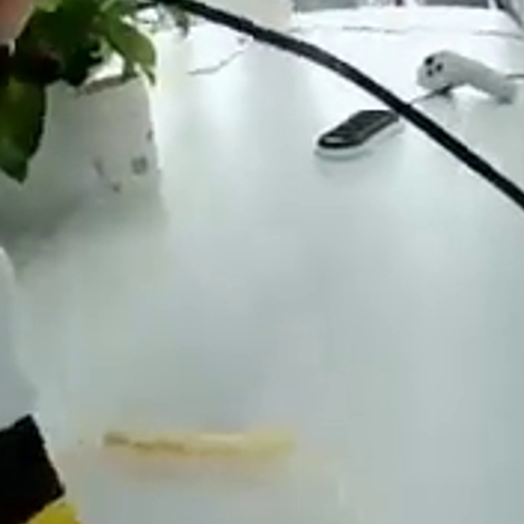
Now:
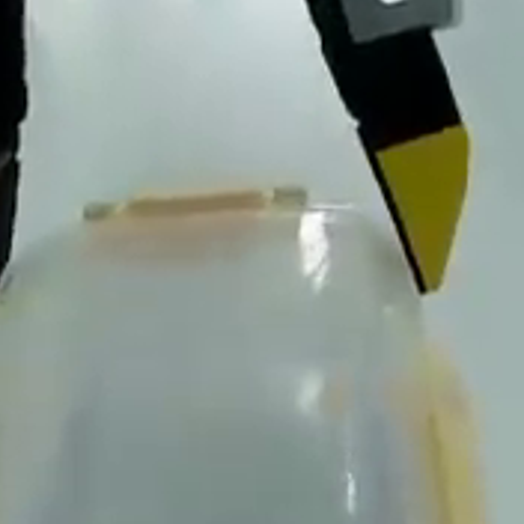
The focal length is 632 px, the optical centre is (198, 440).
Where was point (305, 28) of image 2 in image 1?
[415, 245]
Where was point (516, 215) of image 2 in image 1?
out of view
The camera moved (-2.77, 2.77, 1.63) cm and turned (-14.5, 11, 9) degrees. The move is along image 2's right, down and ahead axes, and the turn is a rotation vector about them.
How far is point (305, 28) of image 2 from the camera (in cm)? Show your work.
Same point in image 1: (415, 245)
Lens distortion: too large to triangulate
Depth ≈ 34.5 cm
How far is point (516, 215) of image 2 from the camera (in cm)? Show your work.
Same point in image 1: out of view, so can't triangulate
Depth ≈ 24.1 cm
